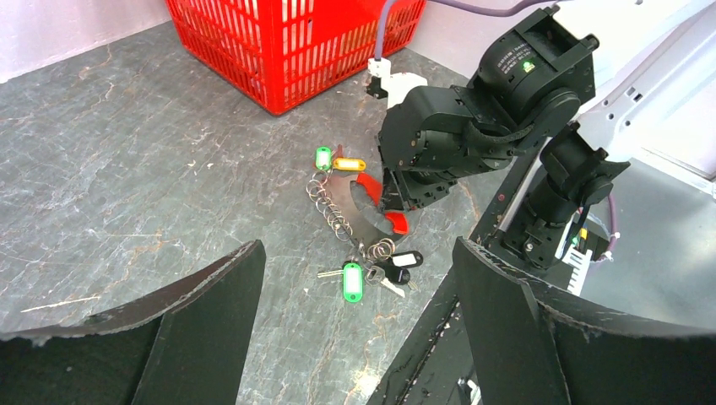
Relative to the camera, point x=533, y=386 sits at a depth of 0.081 meters.
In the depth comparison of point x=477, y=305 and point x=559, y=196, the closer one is point x=477, y=305.
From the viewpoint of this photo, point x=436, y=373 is 0.389 meters away.
